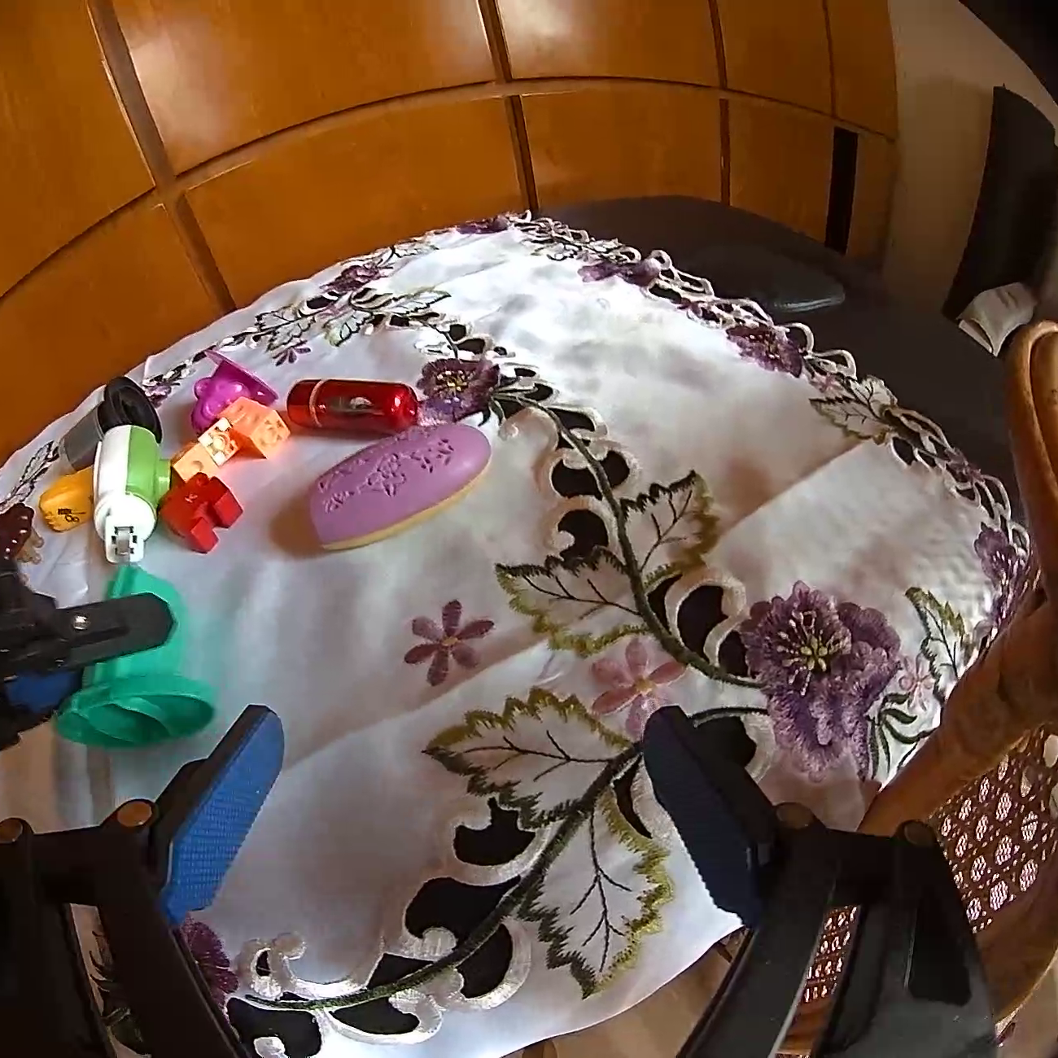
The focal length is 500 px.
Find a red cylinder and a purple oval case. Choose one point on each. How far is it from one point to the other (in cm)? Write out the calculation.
Red cylinder: pixel (357, 405), depth ≈ 22.6 cm
Purple oval case: pixel (402, 479), depth ≈ 17.5 cm
Difference across the image ≈ 5.4 cm
Depth difference = 22.6 - 17.5 = 5.1 cm
Total distance = √(difference across the image² + depth difference²) = √(5.4² + 5.1²) = 7.4 cm
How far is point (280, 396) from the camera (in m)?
0.285
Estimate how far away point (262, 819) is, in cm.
12.8
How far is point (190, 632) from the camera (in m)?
0.182
